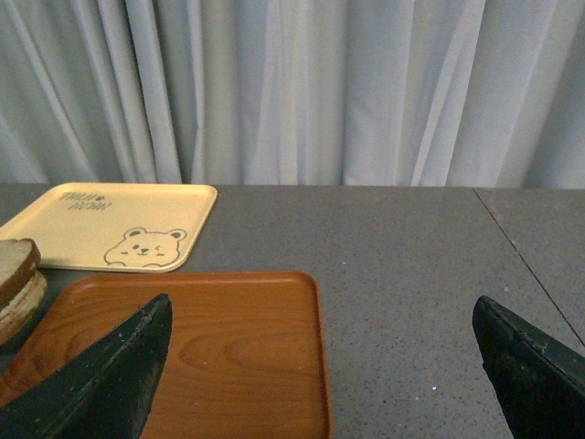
**Is the wooden tray seen at [244, 374] found on the right side of the jaws from the camera's view? Answer yes or no.**
No

**Is the slice seen at [19, 255] found on the right side of the jaws from the camera's view? Answer yes or no.**
No

**Is the slice seen at [19, 255] beyond where the jaws end up after a 40 centimetres advance along their pointing direction? Answer yes or no.**
No

